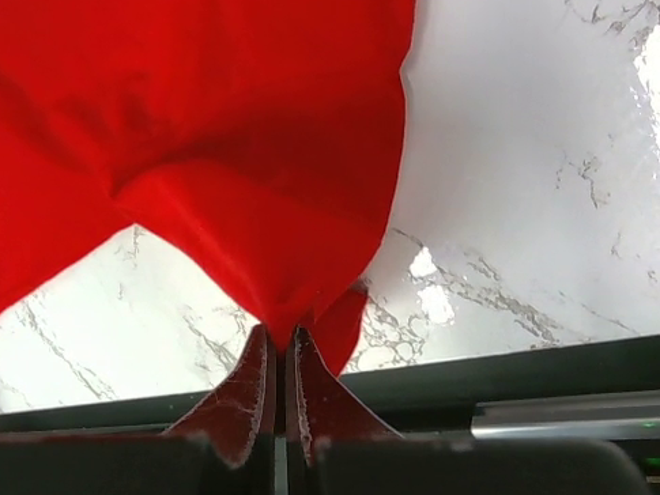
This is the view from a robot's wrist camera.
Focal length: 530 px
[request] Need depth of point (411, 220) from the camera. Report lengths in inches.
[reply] About 9.3 inches.
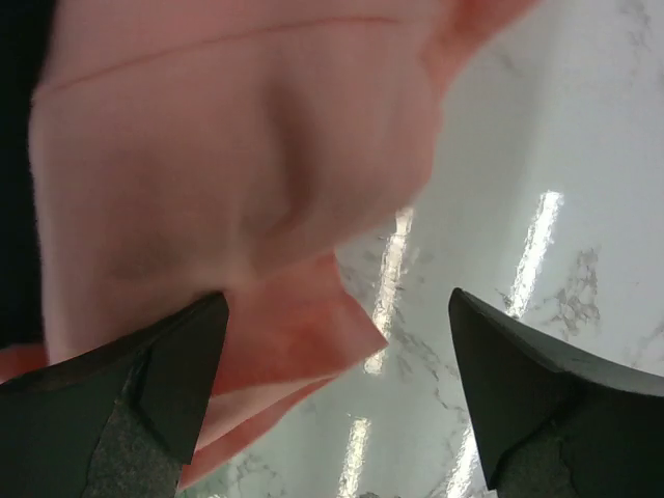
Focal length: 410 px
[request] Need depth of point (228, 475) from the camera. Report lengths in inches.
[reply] About 9.0 inches.
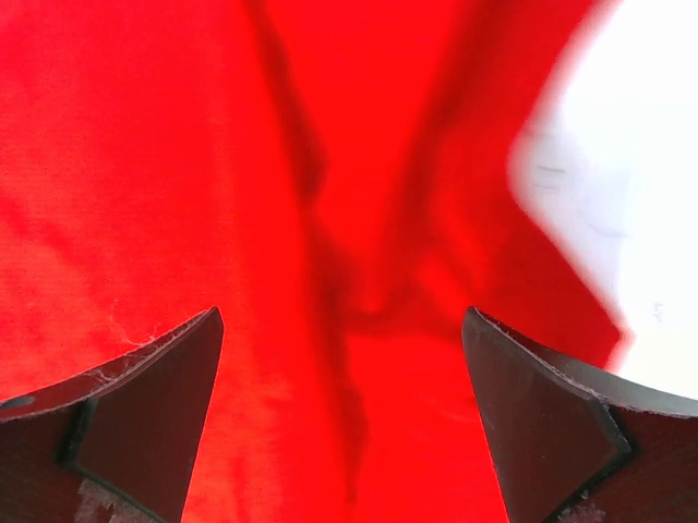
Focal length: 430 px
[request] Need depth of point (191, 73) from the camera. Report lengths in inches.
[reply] About 7.2 inches.
